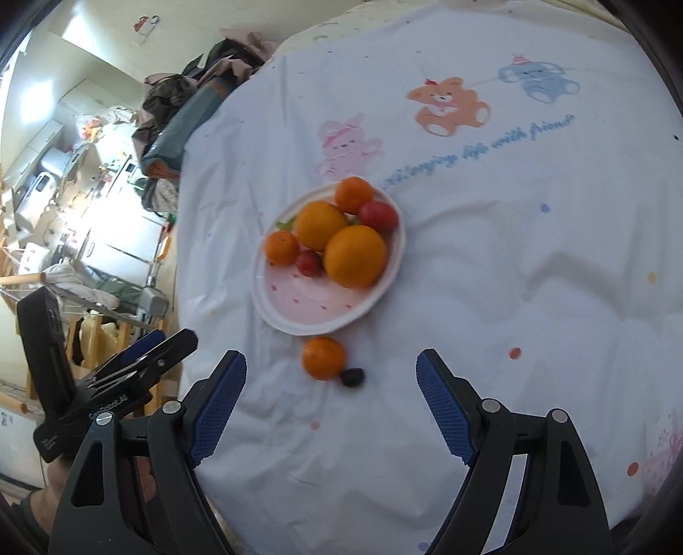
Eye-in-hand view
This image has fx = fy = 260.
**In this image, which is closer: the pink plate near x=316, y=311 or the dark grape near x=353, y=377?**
The dark grape

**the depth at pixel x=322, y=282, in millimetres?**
303 mm

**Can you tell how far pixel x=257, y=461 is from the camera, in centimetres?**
23.6 cm

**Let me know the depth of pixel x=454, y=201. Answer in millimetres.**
233 mm

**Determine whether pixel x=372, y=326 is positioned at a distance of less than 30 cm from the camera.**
Yep

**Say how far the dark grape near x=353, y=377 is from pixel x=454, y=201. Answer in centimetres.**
19.6 cm

